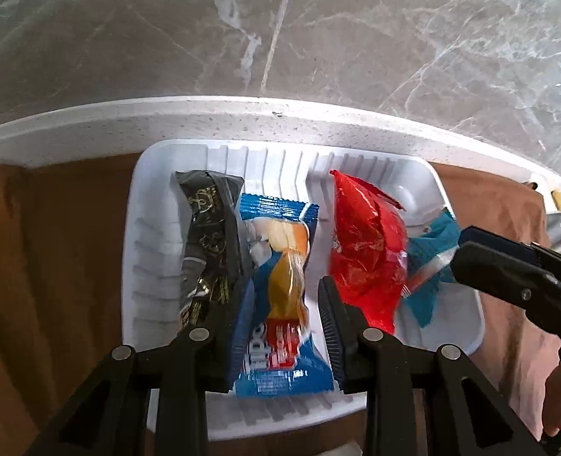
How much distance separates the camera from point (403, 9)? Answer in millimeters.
116 millimeters
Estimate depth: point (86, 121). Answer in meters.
0.146 meters
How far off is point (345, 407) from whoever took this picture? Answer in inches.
5.7 inches
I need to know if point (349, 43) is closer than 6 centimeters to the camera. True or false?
false
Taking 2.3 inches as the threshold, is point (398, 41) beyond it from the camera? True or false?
true
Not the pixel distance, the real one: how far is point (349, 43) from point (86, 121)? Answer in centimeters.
19.7 centimeters
